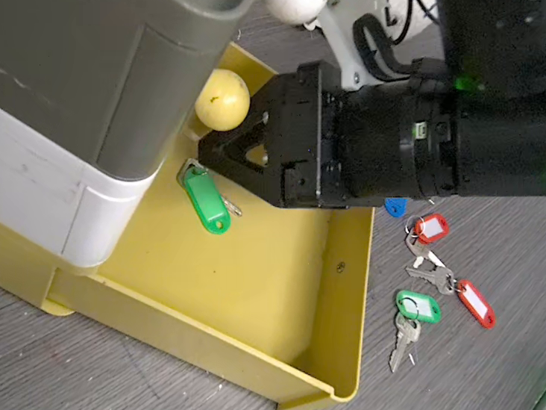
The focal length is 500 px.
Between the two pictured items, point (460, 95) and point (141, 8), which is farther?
point (460, 95)

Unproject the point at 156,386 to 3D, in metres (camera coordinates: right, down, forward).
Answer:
(-0.069, 0.100, 0.283)

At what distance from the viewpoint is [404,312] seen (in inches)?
16.25

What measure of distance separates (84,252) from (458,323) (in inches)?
13.75

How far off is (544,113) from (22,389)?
0.273 metres

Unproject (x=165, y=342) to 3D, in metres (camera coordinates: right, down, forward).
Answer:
(-0.062, 0.073, 0.274)

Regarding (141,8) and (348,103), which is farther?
(348,103)

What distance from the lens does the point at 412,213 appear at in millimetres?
481

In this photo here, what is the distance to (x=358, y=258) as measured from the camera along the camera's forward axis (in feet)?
1.143

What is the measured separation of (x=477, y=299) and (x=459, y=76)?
29.9 cm

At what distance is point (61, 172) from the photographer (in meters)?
0.166

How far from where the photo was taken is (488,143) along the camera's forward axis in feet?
0.744

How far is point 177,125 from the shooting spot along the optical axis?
149 millimetres

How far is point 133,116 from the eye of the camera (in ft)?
0.458

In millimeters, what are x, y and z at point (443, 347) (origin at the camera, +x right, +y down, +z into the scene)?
(140, 113, 423)

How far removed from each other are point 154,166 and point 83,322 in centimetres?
15.4

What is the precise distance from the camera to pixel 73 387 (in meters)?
0.259

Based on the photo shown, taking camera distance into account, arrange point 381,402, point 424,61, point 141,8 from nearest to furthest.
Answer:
point 141,8, point 424,61, point 381,402

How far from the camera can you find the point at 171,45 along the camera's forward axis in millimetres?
120

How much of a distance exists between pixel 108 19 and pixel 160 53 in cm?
1.4

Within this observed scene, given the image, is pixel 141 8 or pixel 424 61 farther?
pixel 424 61

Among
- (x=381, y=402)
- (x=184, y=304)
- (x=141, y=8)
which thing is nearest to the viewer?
(x=141, y=8)

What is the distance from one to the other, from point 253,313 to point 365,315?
0.103 metres
